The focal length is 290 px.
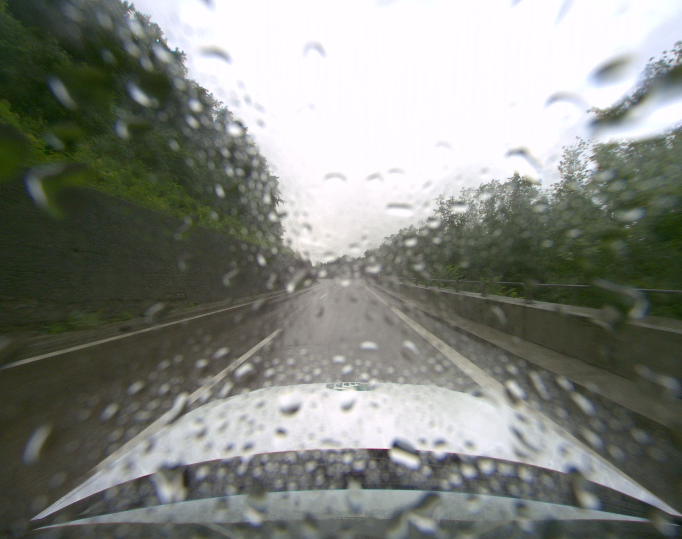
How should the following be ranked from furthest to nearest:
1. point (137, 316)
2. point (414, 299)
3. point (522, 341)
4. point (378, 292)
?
point (378, 292) > point (414, 299) > point (137, 316) > point (522, 341)

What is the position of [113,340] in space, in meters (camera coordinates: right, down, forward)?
(-5.81, 1.80, 7.48)

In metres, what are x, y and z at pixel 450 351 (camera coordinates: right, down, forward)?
(2.14, 1.57, 5.59)

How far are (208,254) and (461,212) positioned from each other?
49.3m

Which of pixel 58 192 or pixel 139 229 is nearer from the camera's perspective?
pixel 58 192

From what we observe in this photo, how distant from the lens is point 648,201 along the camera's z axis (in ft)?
18.7

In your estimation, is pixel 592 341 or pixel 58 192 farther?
pixel 58 192

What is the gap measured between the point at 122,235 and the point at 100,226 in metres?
1.04

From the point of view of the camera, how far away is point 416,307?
12.2m

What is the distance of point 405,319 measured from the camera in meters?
9.66

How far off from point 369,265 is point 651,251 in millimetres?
32466

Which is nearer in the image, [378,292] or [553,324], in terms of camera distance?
[553,324]

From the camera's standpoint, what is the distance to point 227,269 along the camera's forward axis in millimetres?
19655

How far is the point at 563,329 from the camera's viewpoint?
4632 mm

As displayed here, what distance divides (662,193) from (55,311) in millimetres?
14231

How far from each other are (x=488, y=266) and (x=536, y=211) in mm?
6760

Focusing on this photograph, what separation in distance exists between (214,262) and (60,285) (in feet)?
33.6

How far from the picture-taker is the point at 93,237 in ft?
31.7

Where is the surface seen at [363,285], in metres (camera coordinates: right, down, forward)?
(3.12, 2.19, 38.79)

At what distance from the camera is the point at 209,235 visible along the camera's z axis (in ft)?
61.2

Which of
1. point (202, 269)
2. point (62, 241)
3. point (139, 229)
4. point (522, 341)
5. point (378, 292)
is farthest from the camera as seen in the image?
point (378, 292)

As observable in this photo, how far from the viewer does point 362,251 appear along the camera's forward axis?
3882cm

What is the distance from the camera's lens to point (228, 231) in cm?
3160
